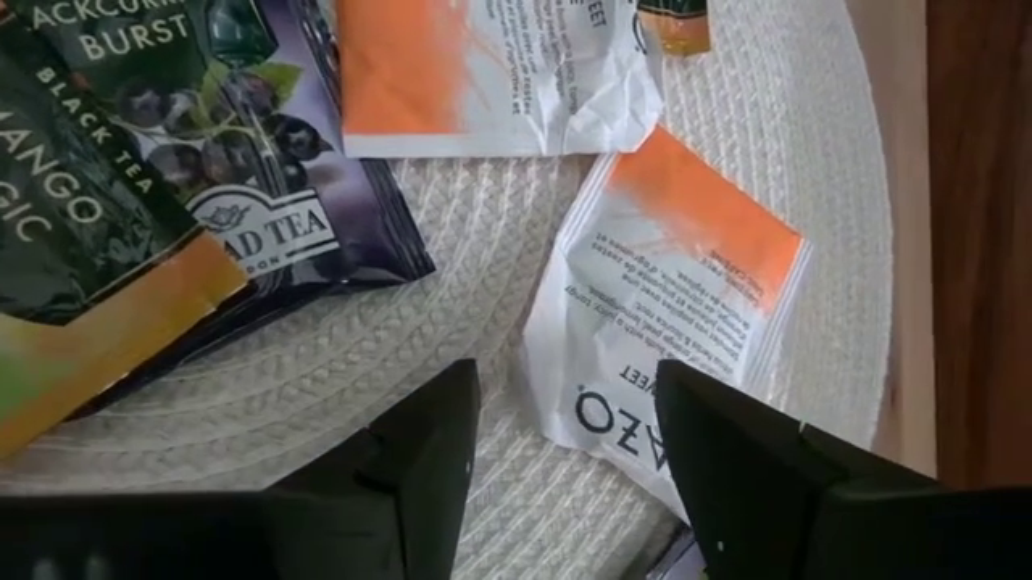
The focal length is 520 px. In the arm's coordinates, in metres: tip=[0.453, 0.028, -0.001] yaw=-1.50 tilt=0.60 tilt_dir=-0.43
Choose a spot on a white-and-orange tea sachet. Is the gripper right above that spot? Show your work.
White-and-orange tea sachet: at (678, 282)
Spot straight below the gripper: (562, 380)
Offset right in the image ≈ 0.031 m
Offset up in the image ≈ 0.024 m
Image right, in the arm's axes = (cos(yaw), sin(yaw)) = (cos(-1.50), sin(-1.50)) = (0.071, -0.997)
Image up, in the arm's axes = (-sin(yaw), cos(yaw)) = (0.997, 0.071)
Move = offset right × image right + offset up × image up = 0.031 × (0.071, -0.997) + 0.024 × (0.997, 0.071) = (0.026, -0.029) m
Target = tip + move = (0.453, 0.028) + (0.026, -0.029) = (0.479, -0.001) m
Length of the move = √(0.026² + (-0.029)²) = 0.039 m
Lined up (within 0.02 m)? 0.039 ≥ 0.02, so no
